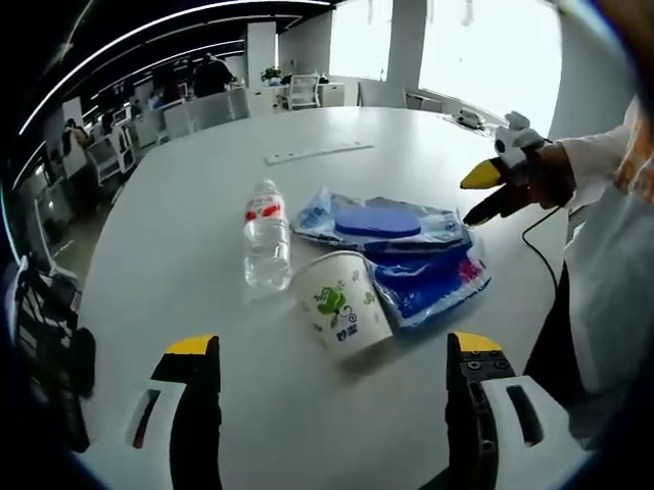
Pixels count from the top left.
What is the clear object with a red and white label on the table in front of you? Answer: A plastic bottle
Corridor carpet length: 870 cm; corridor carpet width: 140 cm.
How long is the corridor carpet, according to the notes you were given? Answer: The corridor carpet is 870 cm long.
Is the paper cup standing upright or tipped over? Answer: Tipped over
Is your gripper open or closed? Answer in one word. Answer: Open
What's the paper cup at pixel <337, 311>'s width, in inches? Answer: 2.5 in
